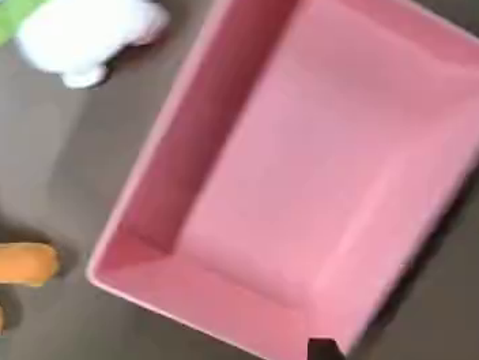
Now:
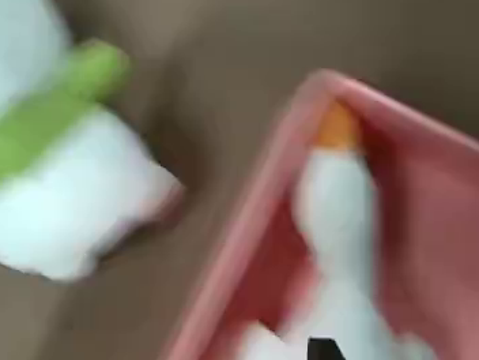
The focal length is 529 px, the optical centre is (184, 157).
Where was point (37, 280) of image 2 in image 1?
[59, 86]
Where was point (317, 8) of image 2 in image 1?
out of view
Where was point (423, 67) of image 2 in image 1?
out of view
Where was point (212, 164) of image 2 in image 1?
out of view
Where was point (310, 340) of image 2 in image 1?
on the gripper
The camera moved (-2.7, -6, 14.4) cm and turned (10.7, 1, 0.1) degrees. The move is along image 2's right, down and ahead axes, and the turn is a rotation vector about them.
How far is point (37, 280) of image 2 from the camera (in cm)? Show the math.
Same point in image 1: (59, 86)
Lens distortion: small
Without the rotation = (59, 86) rotated by (-10.7, -1, -0.1) degrees = (50, 185)
Disparity in y = 185 - 280 = -95 px
Pixels from centre = 185 - 157 = 28 px
Depth = (focal length · move down - pixels from centre · move ahead) / disparity = (529 · (-6) - 28 · 14.4) / (-95) = (-3174 - 403.2) / (-95) = -3577.2 / (-95) = 37.7 cm
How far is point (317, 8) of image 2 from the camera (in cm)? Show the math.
Same point in image 1: out of view, so can't triangulate
Estimated depth ≈ 36.4 cm
